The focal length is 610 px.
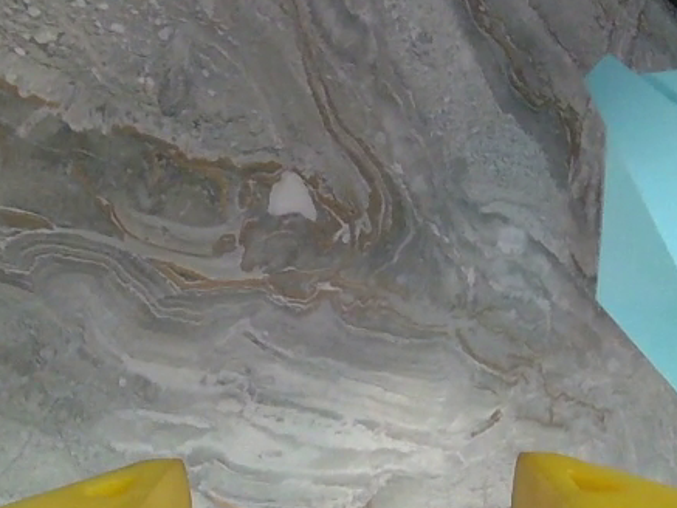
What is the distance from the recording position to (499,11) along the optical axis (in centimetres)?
31.6

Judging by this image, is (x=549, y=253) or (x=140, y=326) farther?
(x=549, y=253)

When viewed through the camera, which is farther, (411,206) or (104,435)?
(411,206)

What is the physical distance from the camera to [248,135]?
22.2 cm

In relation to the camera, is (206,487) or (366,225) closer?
(206,487)

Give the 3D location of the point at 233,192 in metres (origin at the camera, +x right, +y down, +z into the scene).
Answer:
(-0.037, -0.022, 0.217)

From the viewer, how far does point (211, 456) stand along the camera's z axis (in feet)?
0.676

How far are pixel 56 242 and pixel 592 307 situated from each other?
292mm

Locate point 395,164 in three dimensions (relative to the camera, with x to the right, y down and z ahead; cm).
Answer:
(2.5, -3.9, 26.6)

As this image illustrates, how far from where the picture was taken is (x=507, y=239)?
30.9 centimetres

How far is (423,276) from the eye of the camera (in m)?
0.272

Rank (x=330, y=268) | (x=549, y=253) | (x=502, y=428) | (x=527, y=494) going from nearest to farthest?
(x=527, y=494) < (x=330, y=268) < (x=502, y=428) < (x=549, y=253)

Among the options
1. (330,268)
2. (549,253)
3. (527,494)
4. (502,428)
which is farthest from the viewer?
(549,253)

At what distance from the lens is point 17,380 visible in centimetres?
17.2

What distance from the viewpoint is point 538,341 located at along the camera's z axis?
320mm

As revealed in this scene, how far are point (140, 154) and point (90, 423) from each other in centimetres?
8.6

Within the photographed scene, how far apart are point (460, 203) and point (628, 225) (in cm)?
7.4

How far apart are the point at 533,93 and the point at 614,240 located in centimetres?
10.1

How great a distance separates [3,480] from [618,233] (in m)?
0.253

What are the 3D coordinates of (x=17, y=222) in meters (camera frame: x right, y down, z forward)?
(-0.092, -0.009, 0.174)

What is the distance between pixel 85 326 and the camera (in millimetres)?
184

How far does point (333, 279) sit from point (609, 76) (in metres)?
0.147

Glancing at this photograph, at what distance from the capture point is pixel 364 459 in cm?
24.6
